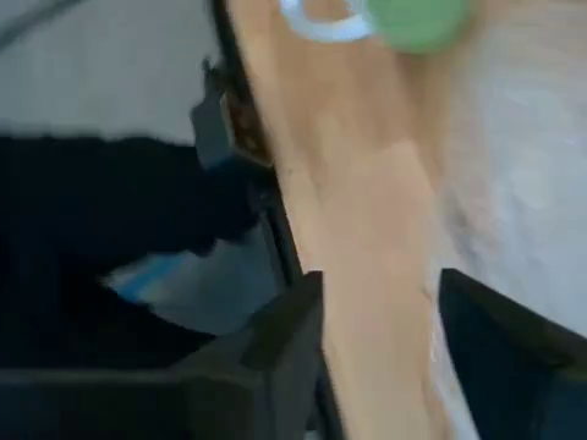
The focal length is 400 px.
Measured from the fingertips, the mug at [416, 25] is 17.9 cm away.
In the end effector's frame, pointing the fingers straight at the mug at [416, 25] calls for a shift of 2.6 cm right and 8.2 cm up.
